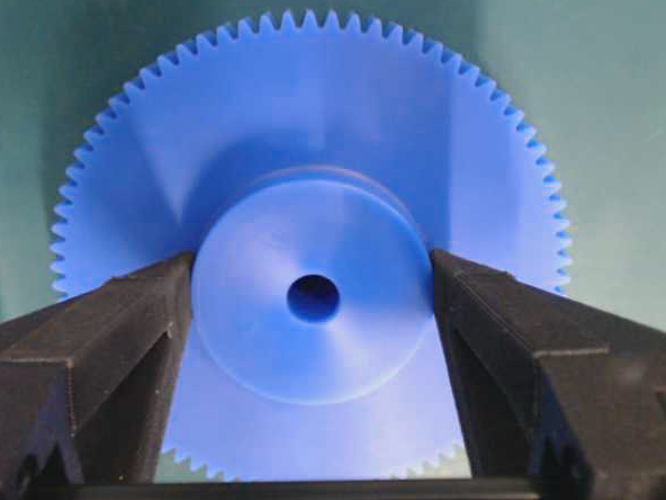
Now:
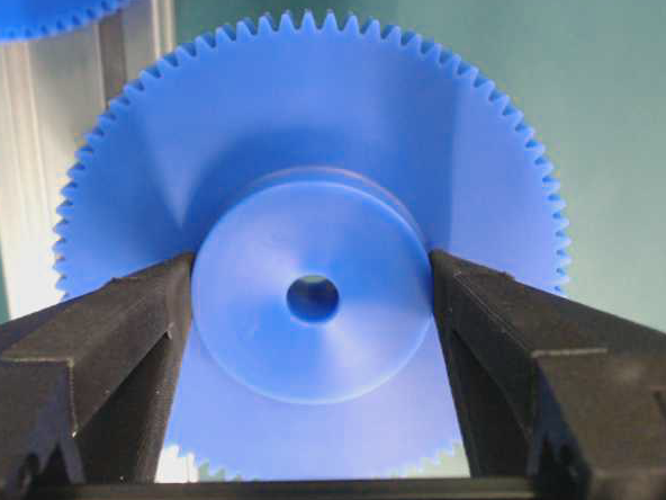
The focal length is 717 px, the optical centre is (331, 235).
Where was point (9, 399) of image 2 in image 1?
on the gripper
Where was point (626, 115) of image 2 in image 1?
[635, 120]
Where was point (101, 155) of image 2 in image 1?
moved
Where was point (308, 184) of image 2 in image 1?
moved
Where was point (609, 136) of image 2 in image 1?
[611, 153]
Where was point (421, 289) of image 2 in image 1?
moved
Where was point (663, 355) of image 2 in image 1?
on the gripper
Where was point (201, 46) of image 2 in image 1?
moved
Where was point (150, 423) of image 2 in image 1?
on the gripper
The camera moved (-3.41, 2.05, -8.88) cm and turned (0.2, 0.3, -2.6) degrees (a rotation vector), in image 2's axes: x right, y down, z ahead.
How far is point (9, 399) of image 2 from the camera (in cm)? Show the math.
In image 1: it moves with the camera, so can't triangulate
Depth by eye ≈ 8.8 cm
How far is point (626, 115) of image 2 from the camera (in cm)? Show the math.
In image 1: (635, 120)
Lens distortion: small
With the camera's turn undone = (635, 120) rotated by (-0.2, -0.3, 2.6) degrees = (635, 137)
Disparity in y = 137 − 115 = 22 px
Pixels from centre = 137 − 235 = -98 px
Depth = (focal length × move down − pixels from centre × move ahead) ÷ disparity = (717 × 2.05 − (-98) × (-8.88)) ÷ 22 = (1469.85 − 870.24) ÷ 22 = 599.61 ÷ 22 = 27.3 cm
